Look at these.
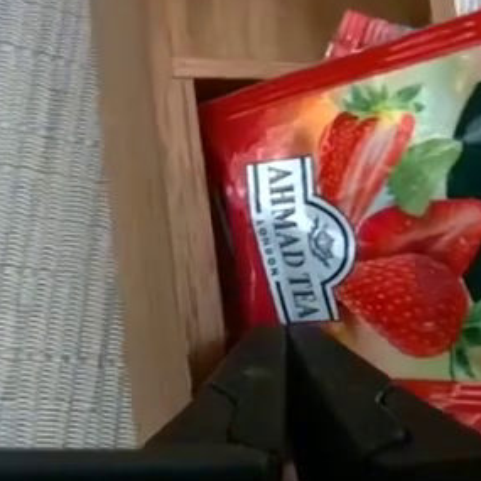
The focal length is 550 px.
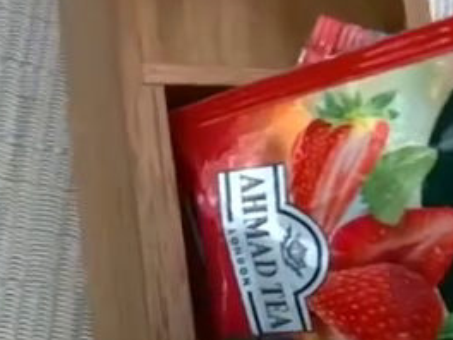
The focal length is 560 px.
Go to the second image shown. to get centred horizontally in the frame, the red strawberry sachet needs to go left.
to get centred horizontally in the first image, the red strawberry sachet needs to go left.
